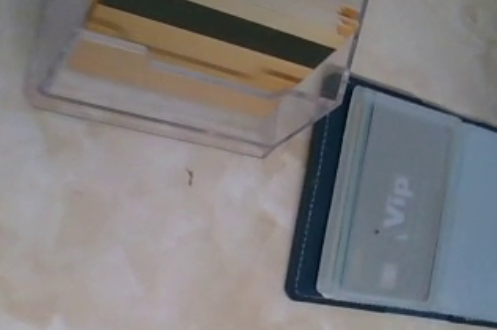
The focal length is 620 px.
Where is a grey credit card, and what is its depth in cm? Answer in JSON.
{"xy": [390, 245], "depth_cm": 28.8}
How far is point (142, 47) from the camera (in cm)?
21.0
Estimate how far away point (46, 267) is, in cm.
23.0
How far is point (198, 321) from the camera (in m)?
0.257
